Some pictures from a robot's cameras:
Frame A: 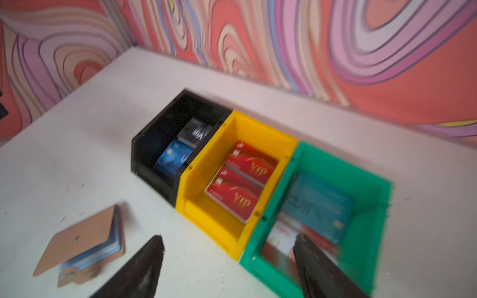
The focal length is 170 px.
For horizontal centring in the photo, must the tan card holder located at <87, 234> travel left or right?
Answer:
Right.
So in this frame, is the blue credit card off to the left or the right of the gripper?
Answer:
Left.
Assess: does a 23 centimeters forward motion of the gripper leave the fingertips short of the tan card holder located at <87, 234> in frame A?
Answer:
No.
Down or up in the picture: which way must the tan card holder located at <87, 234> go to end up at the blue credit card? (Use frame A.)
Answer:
Up.
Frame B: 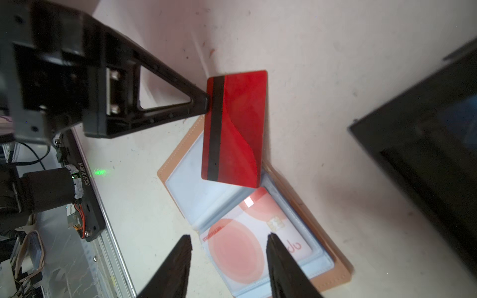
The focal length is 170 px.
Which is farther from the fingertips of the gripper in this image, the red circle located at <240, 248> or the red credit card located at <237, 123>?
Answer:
The red credit card.
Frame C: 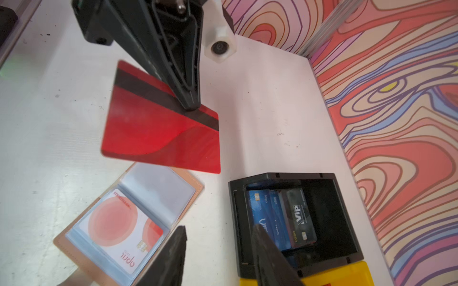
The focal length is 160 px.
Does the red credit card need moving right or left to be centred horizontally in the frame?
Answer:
Right.
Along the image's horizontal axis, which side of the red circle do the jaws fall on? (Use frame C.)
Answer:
Right.
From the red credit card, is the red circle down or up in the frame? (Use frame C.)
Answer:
Down.
